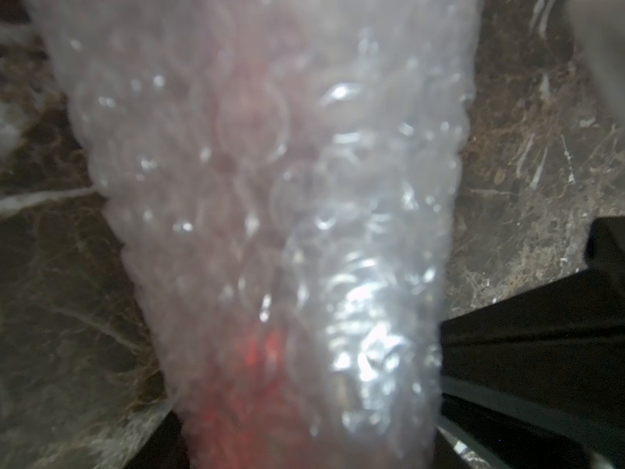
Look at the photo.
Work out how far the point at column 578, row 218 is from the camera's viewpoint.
0.188 m
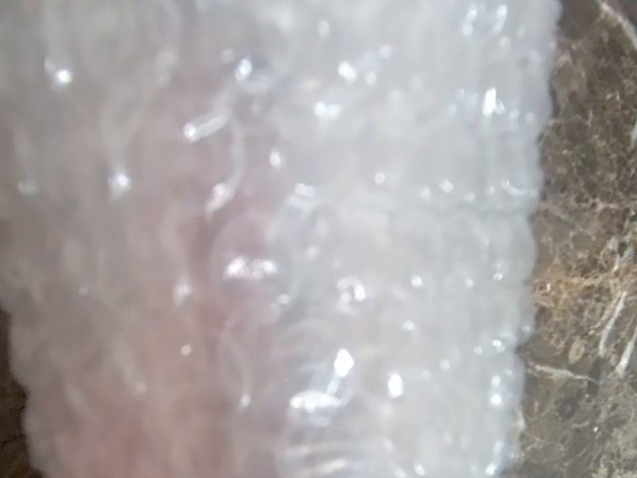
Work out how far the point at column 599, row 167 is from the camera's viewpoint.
0.206 m
